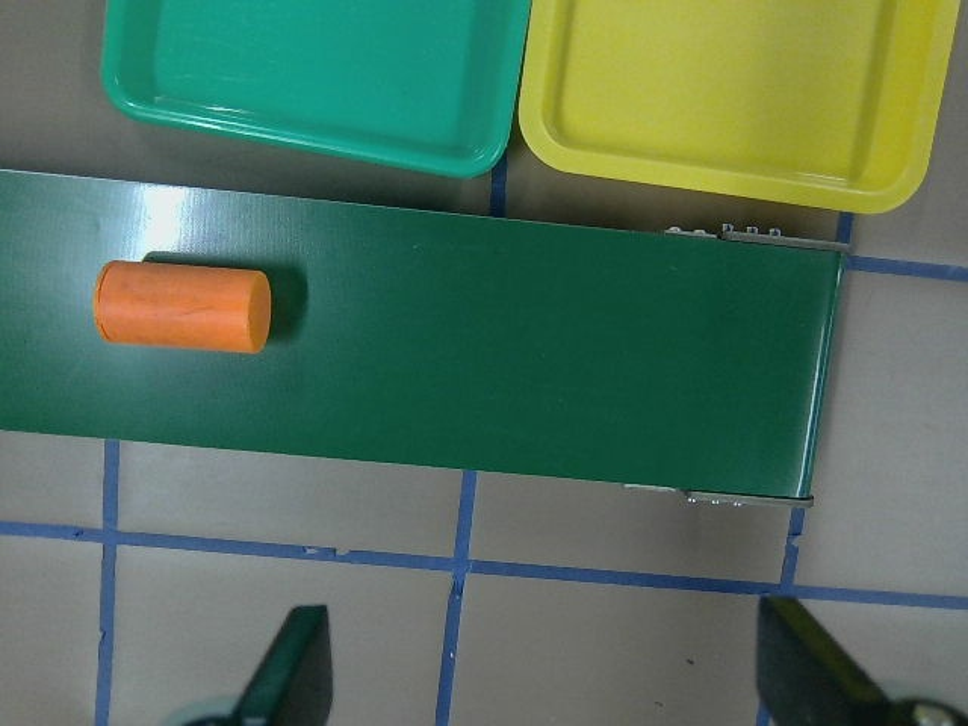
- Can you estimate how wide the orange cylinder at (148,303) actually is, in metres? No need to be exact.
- around 0.04 m
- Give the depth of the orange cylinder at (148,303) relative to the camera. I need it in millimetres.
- around 377 mm
